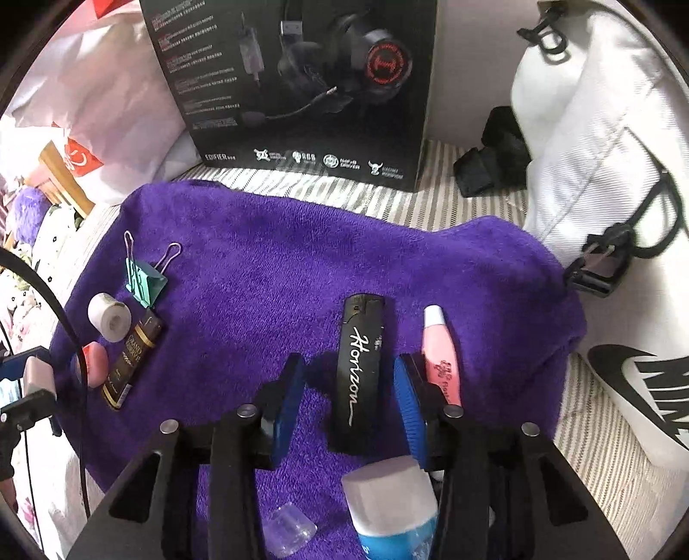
the binder clip located at (147,281) vs the black lighter located at (355,401), which is further away
binder clip
The purple towel located at (264,275) or the balm bottle located at (439,349), which one's closer?
balm bottle
The black lighter located at (355,401) — how wide is it in reality, in centimetres? Number only.
1.9
